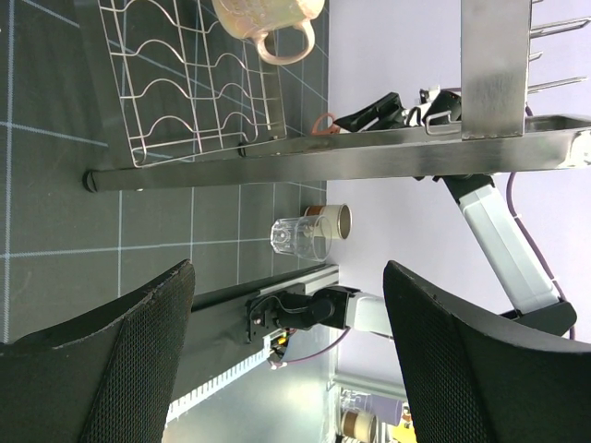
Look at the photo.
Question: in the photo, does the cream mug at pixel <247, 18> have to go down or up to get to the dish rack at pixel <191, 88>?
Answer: Down

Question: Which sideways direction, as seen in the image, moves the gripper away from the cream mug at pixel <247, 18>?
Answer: Right

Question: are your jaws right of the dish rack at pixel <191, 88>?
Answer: Yep

